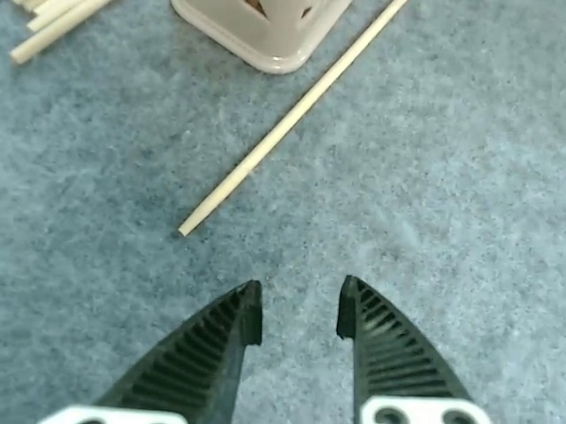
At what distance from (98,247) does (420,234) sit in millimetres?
135

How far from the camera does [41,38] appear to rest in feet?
0.546

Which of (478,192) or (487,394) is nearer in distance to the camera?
(487,394)

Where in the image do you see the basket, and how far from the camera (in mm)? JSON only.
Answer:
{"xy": [266, 30], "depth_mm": 169}

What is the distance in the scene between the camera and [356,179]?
182mm

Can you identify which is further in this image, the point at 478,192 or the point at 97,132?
the point at 478,192

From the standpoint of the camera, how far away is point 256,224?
16.7 centimetres

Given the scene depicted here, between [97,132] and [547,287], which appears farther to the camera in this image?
[547,287]

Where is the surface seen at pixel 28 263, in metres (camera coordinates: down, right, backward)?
(0.018, -0.095, -0.144)

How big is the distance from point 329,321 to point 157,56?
0.138 metres

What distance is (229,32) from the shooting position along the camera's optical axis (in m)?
0.182

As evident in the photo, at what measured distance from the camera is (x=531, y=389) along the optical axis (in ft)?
0.562

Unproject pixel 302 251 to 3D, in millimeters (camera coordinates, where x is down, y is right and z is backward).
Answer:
(16, 4, -167)

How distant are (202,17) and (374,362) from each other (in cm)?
16.5

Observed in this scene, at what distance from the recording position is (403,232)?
17.9 cm

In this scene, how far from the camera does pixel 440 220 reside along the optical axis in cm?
18.5

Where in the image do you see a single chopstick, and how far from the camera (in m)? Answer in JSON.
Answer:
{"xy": [292, 116], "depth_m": 0.180}

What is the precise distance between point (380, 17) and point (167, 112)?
0.122 meters

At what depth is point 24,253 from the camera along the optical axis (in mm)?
145
